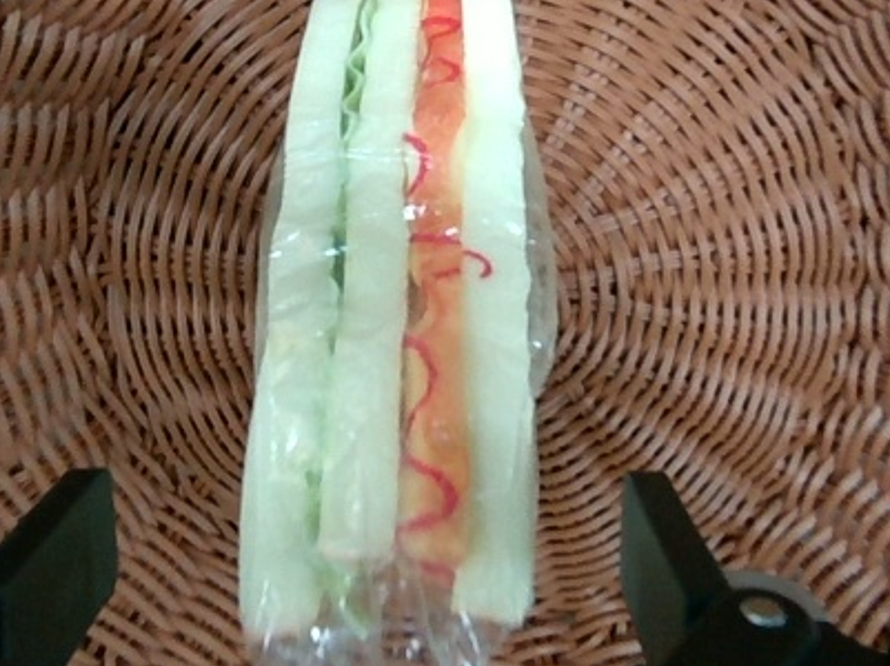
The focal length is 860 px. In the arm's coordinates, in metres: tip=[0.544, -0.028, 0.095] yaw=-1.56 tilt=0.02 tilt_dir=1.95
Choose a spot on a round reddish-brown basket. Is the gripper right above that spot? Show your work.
Round reddish-brown basket: at (789, 109)
Spot straight below the gripper: (375, 484)
Offset right in the image ≈ 0.106 m
Offset up in the image ≈ 0.065 m
Image right, in the arm's axes = (cos(yaw), sin(yaw)) = (cos(-1.56), sin(-1.56)) = (0.011, -1.000)
Image up, in the arm's axes = (-sin(yaw), cos(yaw)) = (1.000, 0.011)
Move = offset right · image right + offset up · image up = 0.106 · (0.011, -1.000) + 0.065 · (1.000, 0.011) = (0.066, -0.105) m
Target = tip + move = (0.544, -0.028) + (0.066, -0.105) = (0.610, -0.133) m
Length of the move = √(0.066² + (-0.105)²) = 0.124 m
Lined up (within 0.02 m)? 0.124 ≥ 0.02, so no
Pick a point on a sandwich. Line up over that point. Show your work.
Sandwich: at (400, 309)
Spot straight below the gripper: (375, 484)
Offset right in the image ≈ 0.006 m
Offset up in the image ≈ 0.035 m
Image right, in the arm's axes = (cos(yaw), sin(yaw)) = (cos(-1.56), sin(-1.56)) = (0.011, -1.000)
Image up, in the arm's axes = (-sin(yaw), cos(yaw)) = (1.000, 0.011)
Move = offset right · image right + offset up · image up = 0.006 · (0.011, -1.000) + 0.035 · (1.000, 0.011) = (0.035, -0.006) m
Target = tip + move = (0.544, -0.028) + (0.035, -0.006) = (0.579, -0.034) m
Length of the move = √(0.035² + (-0.006)²) = 0.036 m
Lined up before moving (within 0.02 m)? 0.036 ≥ 0.02, so no
